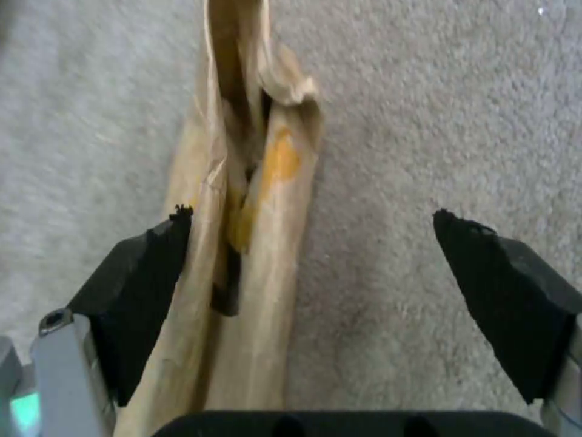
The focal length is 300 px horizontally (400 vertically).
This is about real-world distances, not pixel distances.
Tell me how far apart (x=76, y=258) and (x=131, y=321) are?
108 mm

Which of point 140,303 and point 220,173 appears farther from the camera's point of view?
point 220,173

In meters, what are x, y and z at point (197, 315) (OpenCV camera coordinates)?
(-0.037, 0.029, 0.117)

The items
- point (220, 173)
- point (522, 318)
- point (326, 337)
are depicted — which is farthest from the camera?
point (326, 337)

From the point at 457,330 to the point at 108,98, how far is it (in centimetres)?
21.9

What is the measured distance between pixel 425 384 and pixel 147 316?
0.14 m

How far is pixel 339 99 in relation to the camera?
0.567ft

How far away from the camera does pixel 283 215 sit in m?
0.12

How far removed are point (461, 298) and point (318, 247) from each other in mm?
80

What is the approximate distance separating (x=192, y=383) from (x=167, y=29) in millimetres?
152

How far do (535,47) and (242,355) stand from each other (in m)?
0.21

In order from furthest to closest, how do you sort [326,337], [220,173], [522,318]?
[326,337] → [220,173] → [522,318]

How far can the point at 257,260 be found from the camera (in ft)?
0.39

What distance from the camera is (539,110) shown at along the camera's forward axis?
0.17 m

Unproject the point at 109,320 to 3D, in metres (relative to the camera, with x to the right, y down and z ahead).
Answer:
(-0.044, 0.018, 0.070)

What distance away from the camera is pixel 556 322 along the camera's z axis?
72 millimetres

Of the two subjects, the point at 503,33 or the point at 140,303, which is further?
the point at 503,33

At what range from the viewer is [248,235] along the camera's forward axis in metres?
0.12

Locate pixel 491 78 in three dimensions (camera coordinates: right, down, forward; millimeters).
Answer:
(120, -63, 175)

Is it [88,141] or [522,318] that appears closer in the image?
[522,318]

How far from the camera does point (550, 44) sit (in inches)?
7.02

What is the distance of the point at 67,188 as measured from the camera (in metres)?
0.16

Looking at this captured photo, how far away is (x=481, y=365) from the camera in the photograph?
15.4cm
